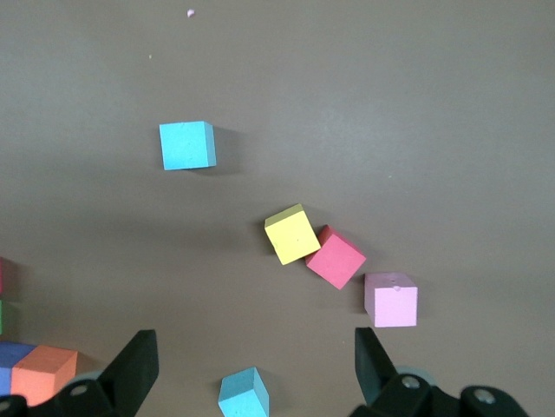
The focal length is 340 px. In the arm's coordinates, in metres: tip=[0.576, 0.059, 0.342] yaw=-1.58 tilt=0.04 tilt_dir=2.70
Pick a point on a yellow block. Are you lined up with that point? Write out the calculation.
Yellow block: at (290, 232)
Where the gripper would land: (273, 219)
Error right in the image ~ 0.023 m
Error up in the image ~ -0.015 m
Image right, in the arm's axes = (cos(yaw), sin(yaw)) = (cos(-1.58), sin(-1.58)) = (-0.009, -1.000)
Image up, in the arm's axes = (-sin(yaw), cos(yaw)) = (1.000, -0.009)
Move = error right * image right + error up * image up = 0.023 * (-0.009, -1.000) + (-0.015) * (1.000, -0.009) = (-0.015, -0.023) m
Target = tip + move = (0.576, 0.059) + (-0.015, -0.023) = (0.561, 0.036) m
Length of the move = sqrt((-0.015)**2 + (-0.023)**2) = 0.027 m
Lined up (within 0.02 m)? 0.027 >= 0.02, so no
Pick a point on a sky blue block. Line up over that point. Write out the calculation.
Sky blue block: at (187, 141)
Where the gripper would land: (273, 219)
Error right in the image ~ -0.108 m
Error up in the image ~ 0.108 m
Image right, in the arm's axes = (cos(yaw), sin(yaw)) = (cos(-1.58), sin(-1.58)) = (-0.009, -1.000)
Image up, in the arm's axes = (-sin(yaw), cos(yaw)) = (1.000, -0.009)
Move = error right * image right + error up * image up = -0.108 * (-0.009, -1.000) + 0.108 * (1.000, -0.009) = (0.109, 0.107) m
Target = tip + move = (0.576, 0.059) + (0.109, 0.107) = (0.685, 0.166) m
Length of the move = sqrt(0.109**2 + 0.107**2) = 0.153 m
Lined up to begin with (within 0.02 m)? 0.153 >= 0.02, so no
